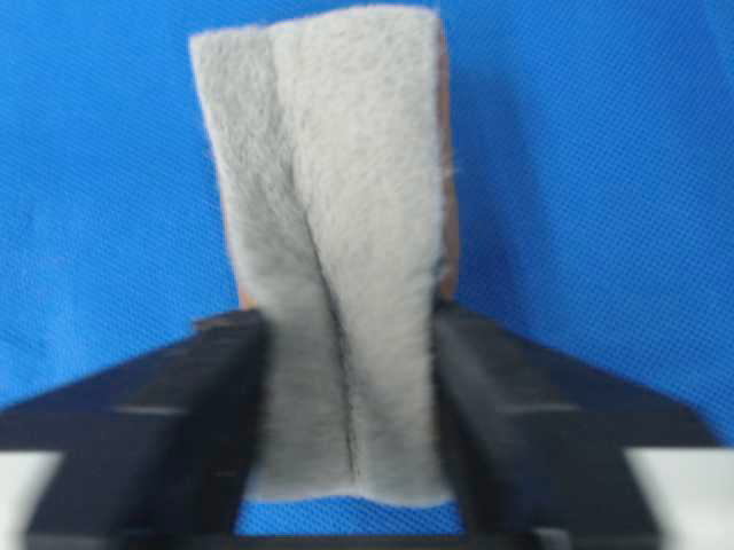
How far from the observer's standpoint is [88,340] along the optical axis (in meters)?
0.19

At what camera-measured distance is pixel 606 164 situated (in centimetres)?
18.8

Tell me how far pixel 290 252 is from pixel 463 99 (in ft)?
0.23

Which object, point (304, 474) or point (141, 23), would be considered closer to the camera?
point (304, 474)

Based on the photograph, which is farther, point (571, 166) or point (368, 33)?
point (571, 166)

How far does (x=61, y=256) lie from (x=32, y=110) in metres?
0.04

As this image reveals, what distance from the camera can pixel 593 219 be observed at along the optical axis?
186 millimetres

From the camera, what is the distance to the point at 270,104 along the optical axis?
15.4 cm

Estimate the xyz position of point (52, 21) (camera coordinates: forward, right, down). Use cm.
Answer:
(20.0, -8.3, -7.1)

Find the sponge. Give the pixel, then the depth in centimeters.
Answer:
[345, 229], 15.3 centimeters

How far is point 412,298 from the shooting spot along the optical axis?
0.494 feet

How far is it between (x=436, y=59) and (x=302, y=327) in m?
0.06

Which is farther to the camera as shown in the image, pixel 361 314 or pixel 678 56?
pixel 678 56

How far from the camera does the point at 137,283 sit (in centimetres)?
18.9

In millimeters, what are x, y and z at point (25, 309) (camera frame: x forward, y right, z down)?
(189, -86, 6)

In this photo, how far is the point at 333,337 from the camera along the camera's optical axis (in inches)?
6.12

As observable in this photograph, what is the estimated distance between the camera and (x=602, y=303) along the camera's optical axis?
0.600ft

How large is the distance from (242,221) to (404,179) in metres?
0.04
